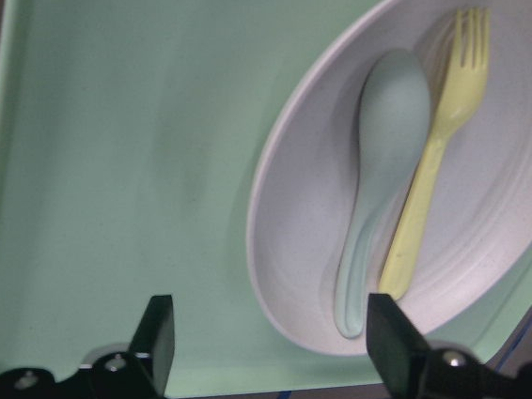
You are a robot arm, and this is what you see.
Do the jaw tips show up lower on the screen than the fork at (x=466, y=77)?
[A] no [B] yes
B
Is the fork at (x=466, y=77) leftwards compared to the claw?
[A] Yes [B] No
B
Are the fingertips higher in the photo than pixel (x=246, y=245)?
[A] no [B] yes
A
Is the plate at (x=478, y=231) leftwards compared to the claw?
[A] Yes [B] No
B
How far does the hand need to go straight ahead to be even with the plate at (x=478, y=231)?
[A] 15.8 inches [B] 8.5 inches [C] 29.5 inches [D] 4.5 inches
D
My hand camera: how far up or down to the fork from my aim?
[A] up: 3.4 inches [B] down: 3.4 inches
A
